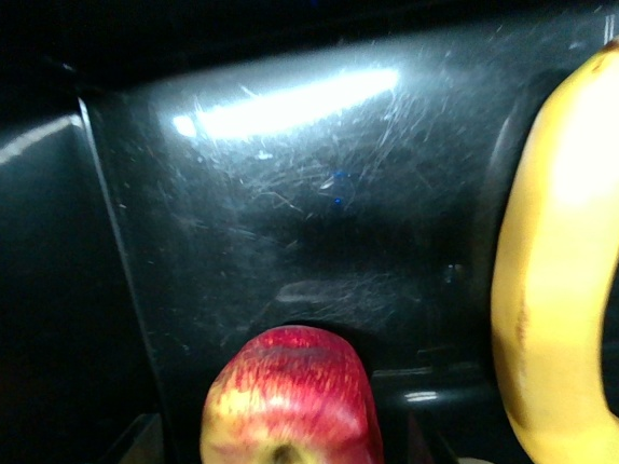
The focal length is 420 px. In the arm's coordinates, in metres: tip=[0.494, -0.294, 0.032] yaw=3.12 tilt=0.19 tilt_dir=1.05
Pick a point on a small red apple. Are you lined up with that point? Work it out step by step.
Small red apple: pixel (292, 425)
Spot straight below the gripper: (287, 421)
Error right in the image ≈ 0.006 m
Error up in the image ≈ 0.015 m
Image right, in the arm's axes = (cos(yaw), sin(yaw)) = (cos(3.12), sin(3.12)) = (-1.000, 0.022)
Image up, in the arm's axes = (-sin(yaw), cos(yaw)) = (-0.022, -1.000)
Move = error right × image right + error up × image up = 0.006 × (-1.000, 0.022) + 0.015 × (-0.022, -1.000) = (-0.006, -0.015) m
Target = tip + move = (0.494, -0.294) + (-0.006, -0.015) = (0.488, -0.309) m
Length of the move = √((-0.006)² + (-0.015)²) = 0.016 m
Lined up (within 0.02 m)? 0.016 < 0.02, so yes
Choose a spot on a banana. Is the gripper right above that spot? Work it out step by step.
Banana: pixel (565, 292)
Spot straight below the gripper: (287, 421)
Error right in the image ≈ 0.100 m
Error up in the image ≈ 0.053 m
Image right, in the arm's axes = (cos(yaw), sin(yaw)) = (cos(3.12), sin(3.12)) = (-1.000, 0.022)
Image up, in the arm's axes = (-sin(yaw), cos(yaw)) = (-0.022, -1.000)
Move = error right × image right + error up × image up = 0.100 × (-1.000, 0.022) + 0.053 × (-0.022, -1.000) = (-0.101, -0.051) m
Target = tip + move = (0.494, -0.294) + (-0.101, -0.051) = (0.393, -0.345) m
Length of the move = √((-0.101)² + (-0.051)²) = 0.113 m
Lined up (within 0.02 m)? 0.113 ≥ 0.02, so no
